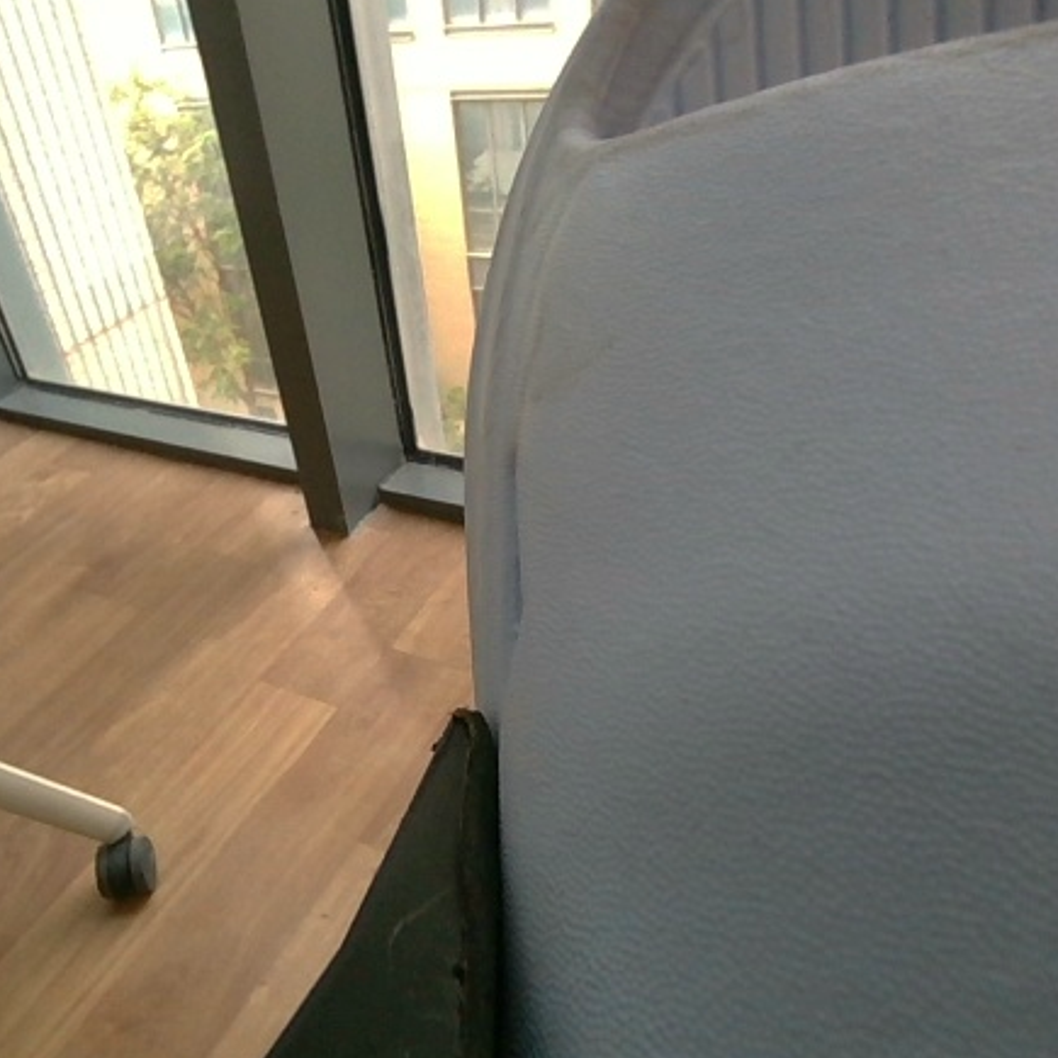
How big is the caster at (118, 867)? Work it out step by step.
True size ≈ 5.0 cm
Edge pixels: (95, 870), (158, 862)
Size in the image = √((158 - 95)² + (870 - 862)²) = 64 px
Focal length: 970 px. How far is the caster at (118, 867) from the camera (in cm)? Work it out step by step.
Distance = focal length · true size / size in the image = 970 · 5.0 / 64 = 75.8 cm
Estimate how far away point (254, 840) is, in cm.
82.7
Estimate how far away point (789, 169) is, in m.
0.07
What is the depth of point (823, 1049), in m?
0.06
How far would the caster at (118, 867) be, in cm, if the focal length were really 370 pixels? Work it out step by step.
Distance = focal length · true size / size in the image = 370 · 5.0 / 64 = 28.9 cm
